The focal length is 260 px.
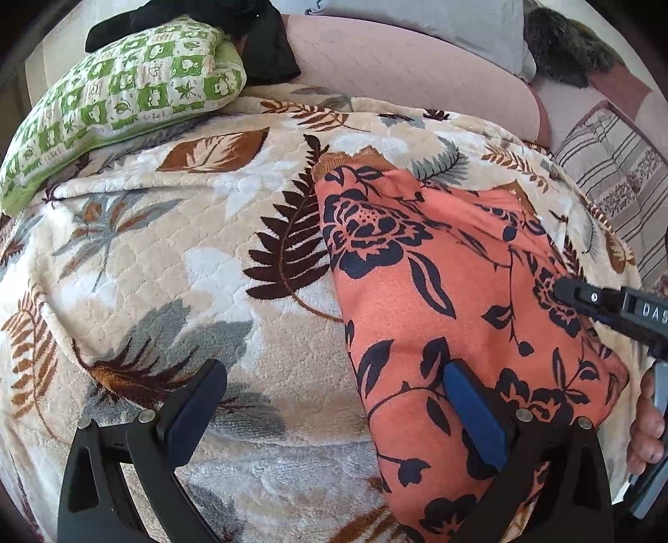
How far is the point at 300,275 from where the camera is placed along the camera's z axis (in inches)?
7.21

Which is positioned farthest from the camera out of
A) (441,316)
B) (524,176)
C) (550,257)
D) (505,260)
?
(524,176)

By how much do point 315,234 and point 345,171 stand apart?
0.056 meters

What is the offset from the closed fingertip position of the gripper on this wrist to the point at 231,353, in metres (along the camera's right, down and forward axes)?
(-0.062, 0.007, 0.015)

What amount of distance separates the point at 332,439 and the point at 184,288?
14.1 cm

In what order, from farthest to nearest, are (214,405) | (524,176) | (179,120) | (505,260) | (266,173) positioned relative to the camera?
(524,176)
(179,120)
(266,173)
(505,260)
(214,405)

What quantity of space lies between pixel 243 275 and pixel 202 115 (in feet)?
1.044

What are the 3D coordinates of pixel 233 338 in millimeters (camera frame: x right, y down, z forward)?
(-63, 33, 151)

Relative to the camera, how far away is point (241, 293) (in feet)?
0.555

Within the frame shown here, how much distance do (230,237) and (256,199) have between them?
0.050 meters

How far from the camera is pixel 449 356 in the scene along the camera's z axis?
0.106 meters

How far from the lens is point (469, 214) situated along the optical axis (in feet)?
0.624

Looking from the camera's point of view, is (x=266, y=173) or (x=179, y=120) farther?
(x=179, y=120)

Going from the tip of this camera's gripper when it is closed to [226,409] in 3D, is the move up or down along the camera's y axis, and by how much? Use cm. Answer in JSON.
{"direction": "down", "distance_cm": 3.3}

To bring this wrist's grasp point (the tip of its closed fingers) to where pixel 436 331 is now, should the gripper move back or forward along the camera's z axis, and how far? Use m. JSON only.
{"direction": "back", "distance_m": 0.020}

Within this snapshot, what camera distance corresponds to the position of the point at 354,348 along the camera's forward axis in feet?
0.406

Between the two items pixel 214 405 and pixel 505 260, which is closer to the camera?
pixel 214 405

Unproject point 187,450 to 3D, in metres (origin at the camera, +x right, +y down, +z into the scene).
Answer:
(-0.050, 0.056, 0.064)

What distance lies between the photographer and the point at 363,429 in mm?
124

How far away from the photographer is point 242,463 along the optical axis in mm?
107

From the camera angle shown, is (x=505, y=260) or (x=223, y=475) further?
(x=505, y=260)

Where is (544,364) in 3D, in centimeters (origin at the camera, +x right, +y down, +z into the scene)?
(12.5, 4.6, 10.8)

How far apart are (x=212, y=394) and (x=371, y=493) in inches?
4.01

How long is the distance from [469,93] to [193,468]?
67.5 centimetres

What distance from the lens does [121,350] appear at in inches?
5.03

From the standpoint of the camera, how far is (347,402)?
0.452 feet

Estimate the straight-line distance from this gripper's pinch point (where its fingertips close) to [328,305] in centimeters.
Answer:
4.8
